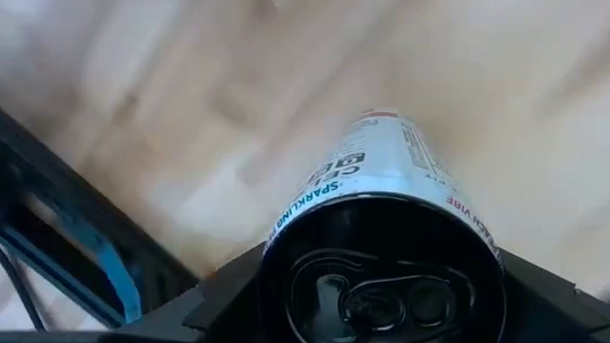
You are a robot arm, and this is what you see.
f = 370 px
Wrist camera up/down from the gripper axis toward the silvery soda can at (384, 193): Up
